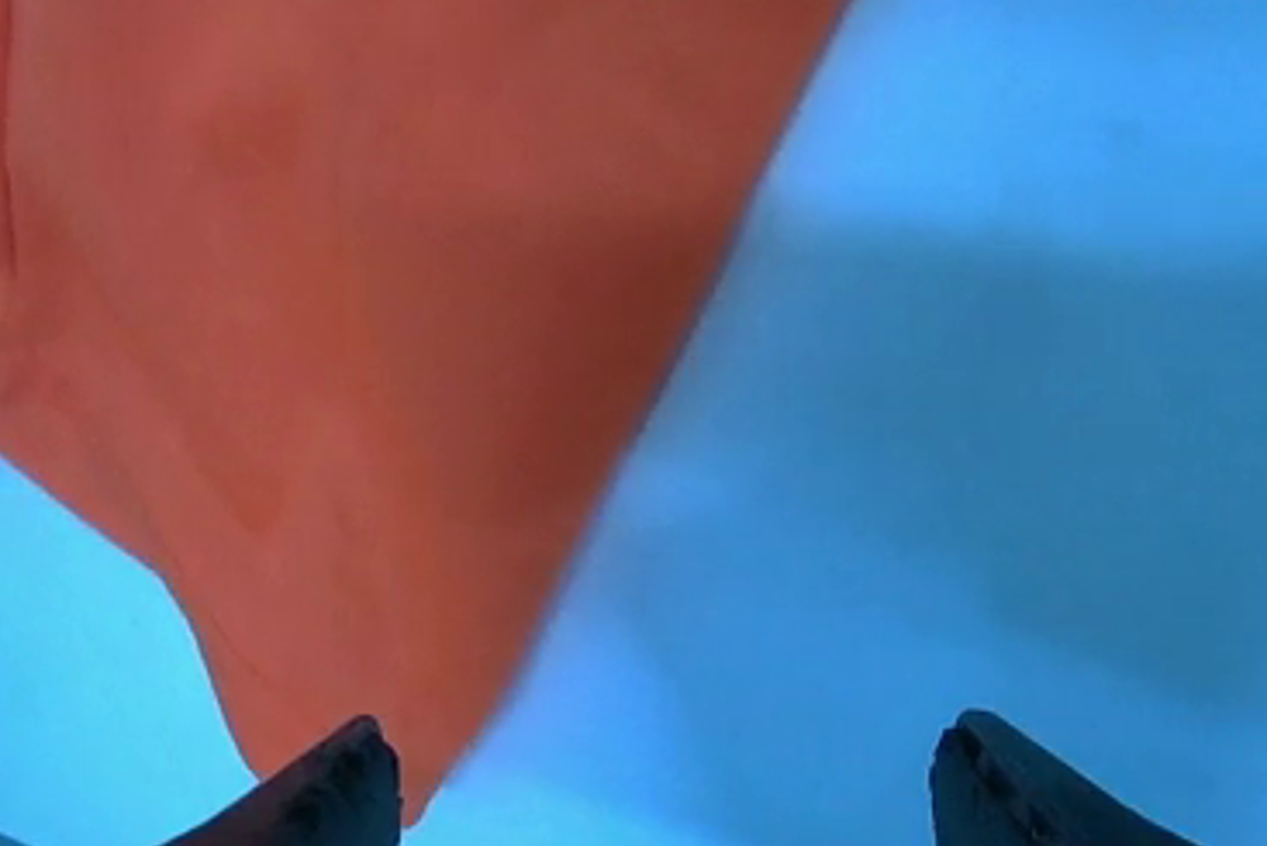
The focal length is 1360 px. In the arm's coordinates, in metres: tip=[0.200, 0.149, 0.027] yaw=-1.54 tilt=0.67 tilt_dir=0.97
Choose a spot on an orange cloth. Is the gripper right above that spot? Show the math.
Orange cloth: at (260, 91)
Where the gripper would land: (818, 597)
Gap right in the image ≈ -0.074 m
Gap up in the image ≈ 0.060 m
Image right, in the arm's axes = (cos(yaw), sin(yaw)) = (cos(-1.54), sin(-1.54)) = (0.031, -1.000)
Image up, in the arm's axes = (-sin(yaw), cos(yaw)) = (1.000, 0.031)
Move = gap right × image right + gap up × image up = -0.074 × (0.031, -1.000) + 0.060 × (1.000, 0.031) = (0.058, 0.076) m
New position = tip + move = (0.200, 0.149) + (0.058, 0.076) = (0.258, 0.225) m
Distance to move = √(0.058² + 0.076²) = 0.096 m
Lined up (within 0.02 m)? 0.096 ≥ 0.02, so no
